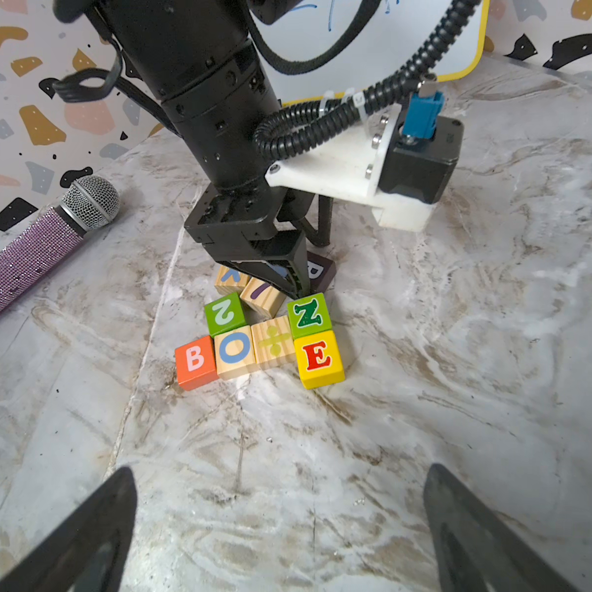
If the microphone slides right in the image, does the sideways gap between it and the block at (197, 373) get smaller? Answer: Yes.
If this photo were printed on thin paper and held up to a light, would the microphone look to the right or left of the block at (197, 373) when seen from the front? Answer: Left.
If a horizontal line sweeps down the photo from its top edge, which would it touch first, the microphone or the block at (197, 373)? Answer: The microphone.
